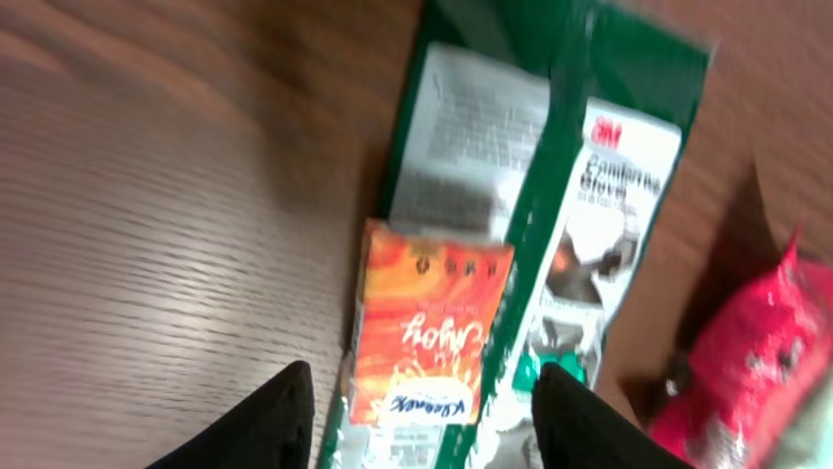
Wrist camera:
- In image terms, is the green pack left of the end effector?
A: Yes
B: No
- B
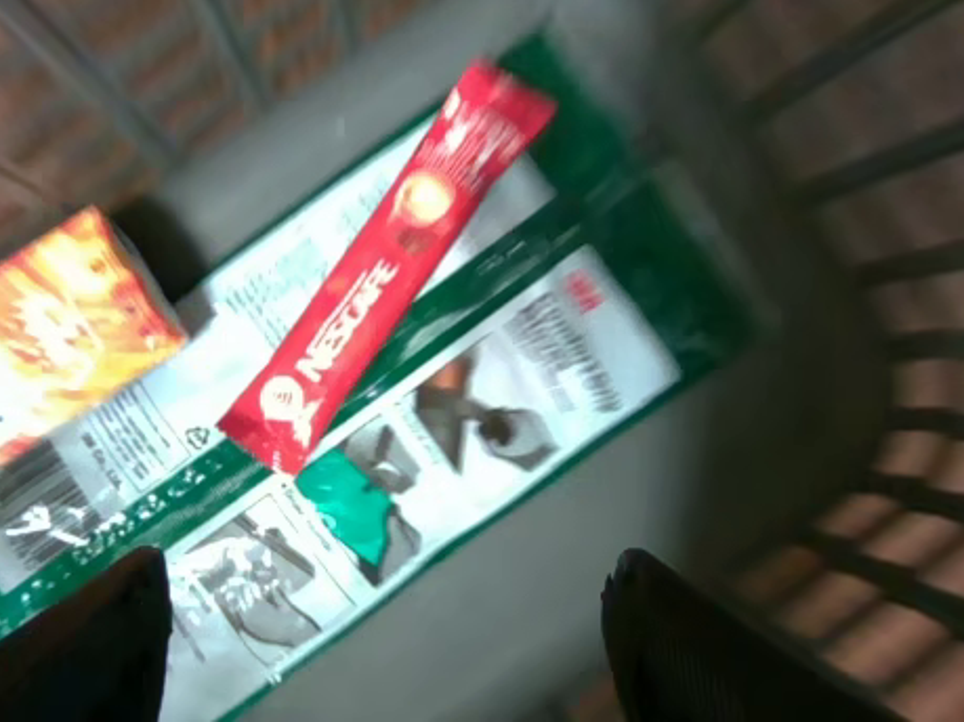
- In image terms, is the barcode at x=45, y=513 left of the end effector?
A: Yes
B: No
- A
